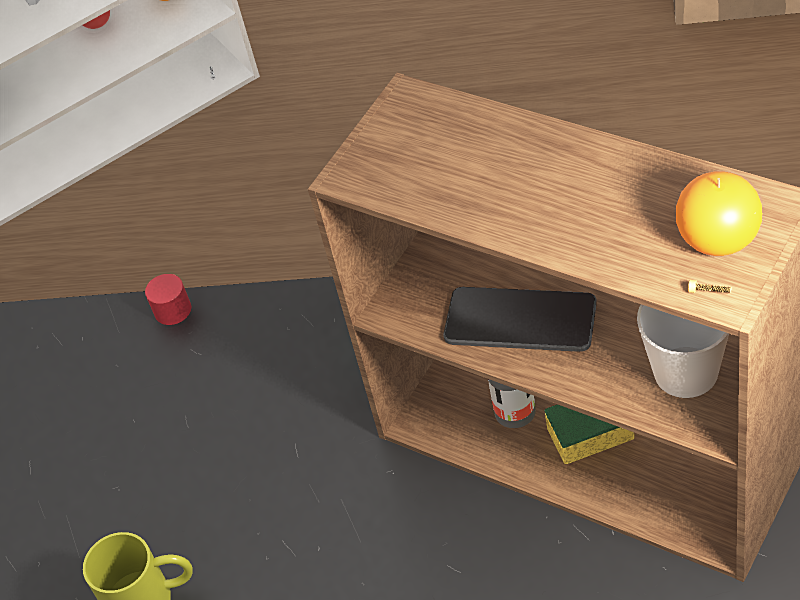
- Is the mug seen at (x=126, y=565) nearer the camera than the bolt seen at (x=703, y=287) is?
[A] No
[B] Yes
- A
- How far is the mug seen at (x=126, y=565) away from the bolt seen at (x=703, y=287)?
[A] 1.7 feet
[B] 2.5 feet
[C] 1.1 feet
[D] 0.7 feet
- B
- I want to know how far the cup seen at (x=681, y=366) is from the camera.
[A] 5.1 feet
[B] 2.9 feet
- A
- From this vantage point, how far off is the phone seen at (x=520, y=319)?
[A] 0.5 feet
[B] 2.6 feet
[C] 1.2 feet
[D] 5.6 feet
- D
- In this image, is the surface at (x=513, y=421) over 10 feet away from the camera?
[A] Yes
[B] No
- B
- Is it the case that the surface at (x=437, y=424) is closer to the camera than the surface at (x=314, y=245)?
[A] Yes
[B] No
- A
- Pick the nearer of the surface at (x=765, y=390) and the surface at (x=647, y=505).
[A] the surface at (x=647, y=505)
[B] the surface at (x=765, y=390)
- B
- How much distance separates the camera from the surface at (x=441, y=380)?
[A] 6.4 feet
[B] 10.8 feet
- A
